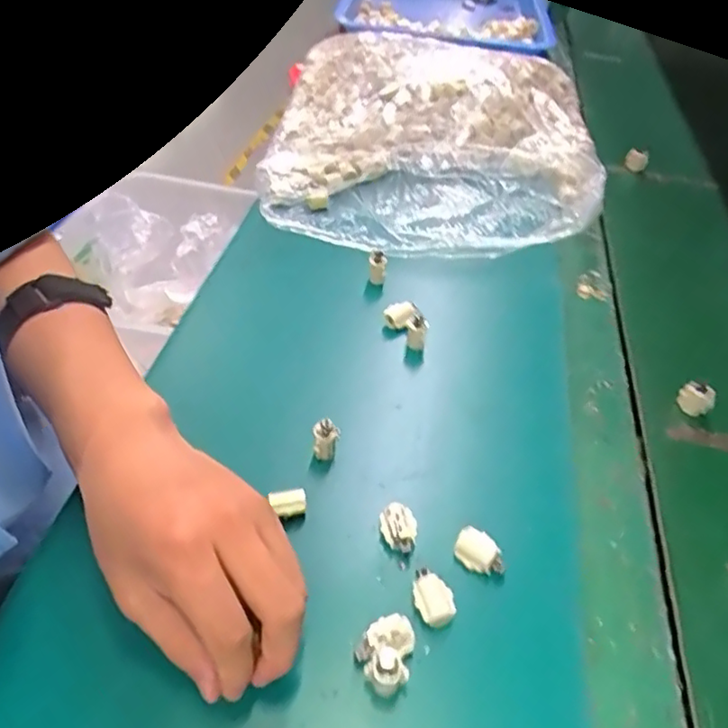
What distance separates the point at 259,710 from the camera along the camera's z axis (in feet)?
0.990

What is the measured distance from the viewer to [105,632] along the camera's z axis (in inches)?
12.70

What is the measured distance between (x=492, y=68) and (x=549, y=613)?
666 mm

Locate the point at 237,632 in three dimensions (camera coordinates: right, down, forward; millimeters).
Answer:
(-53, 113, 261)

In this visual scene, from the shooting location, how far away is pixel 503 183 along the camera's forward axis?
2.158 feet

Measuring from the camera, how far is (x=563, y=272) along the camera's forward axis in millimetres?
576

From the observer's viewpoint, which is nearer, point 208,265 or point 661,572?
point 661,572

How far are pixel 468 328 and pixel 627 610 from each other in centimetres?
35.6

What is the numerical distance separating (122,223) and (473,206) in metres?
0.872

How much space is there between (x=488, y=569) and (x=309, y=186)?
424 mm

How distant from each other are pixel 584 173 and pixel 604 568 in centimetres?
41.0

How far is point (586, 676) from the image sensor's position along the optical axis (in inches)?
12.37

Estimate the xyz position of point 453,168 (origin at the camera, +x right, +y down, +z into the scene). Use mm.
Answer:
(99, -215, 686)

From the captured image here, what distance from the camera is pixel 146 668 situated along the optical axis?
0.315m

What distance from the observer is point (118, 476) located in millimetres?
299

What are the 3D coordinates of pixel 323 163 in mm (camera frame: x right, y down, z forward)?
(-43, -217, 673)

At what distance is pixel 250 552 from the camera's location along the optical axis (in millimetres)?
278

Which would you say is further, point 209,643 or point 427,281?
point 427,281

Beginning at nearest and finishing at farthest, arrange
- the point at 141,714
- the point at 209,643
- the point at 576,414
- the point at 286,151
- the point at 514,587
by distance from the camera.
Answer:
the point at 209,643
the point at 141,714
the point at 514,587
the point at 576,414
the point at 286,151

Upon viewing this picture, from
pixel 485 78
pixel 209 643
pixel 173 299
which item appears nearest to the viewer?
pixel 209 643

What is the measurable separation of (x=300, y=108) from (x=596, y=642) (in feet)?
2.086

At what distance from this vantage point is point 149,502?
11.01 inches

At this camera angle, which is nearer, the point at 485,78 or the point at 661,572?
the point at 661,572
